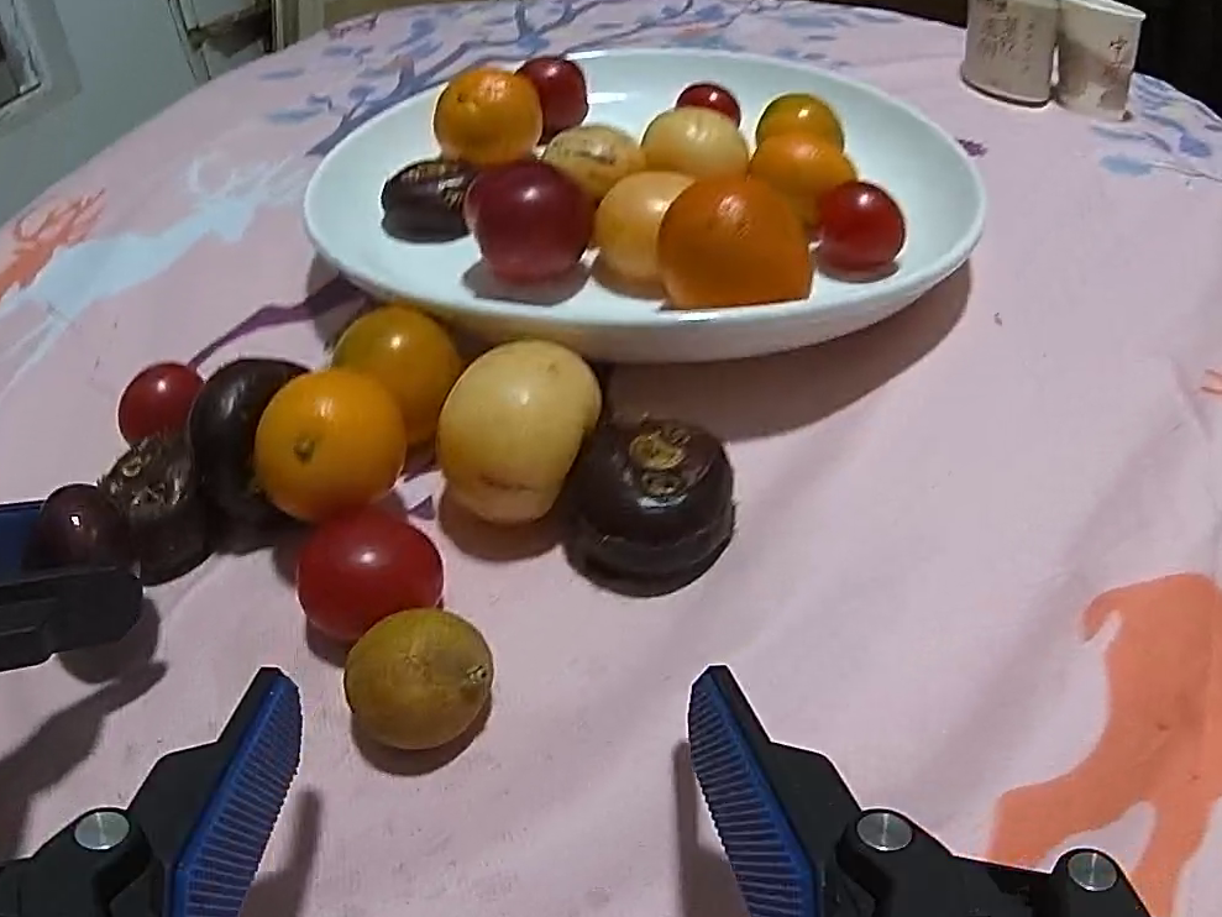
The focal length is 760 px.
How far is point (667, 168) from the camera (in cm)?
25.5
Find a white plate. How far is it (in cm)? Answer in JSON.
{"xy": [895, 143], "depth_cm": 26.6}
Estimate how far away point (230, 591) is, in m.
0.182
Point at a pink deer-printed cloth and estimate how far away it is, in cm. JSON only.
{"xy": [1113, 545], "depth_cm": 14.2}
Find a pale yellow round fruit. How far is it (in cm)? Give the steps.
Position in the image: (524, 407)
Endpoints: (469, 510), (556, 344)
Apparent size = √((556 − 469)² + (510 − 344)²) = 187 px
Physical size ≈ 4.3 cm
Distance = focal length × physical size ÷ apparent size = 760 × 4.3 ÷ 187 = 17.5 cm
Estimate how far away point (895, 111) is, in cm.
26.9
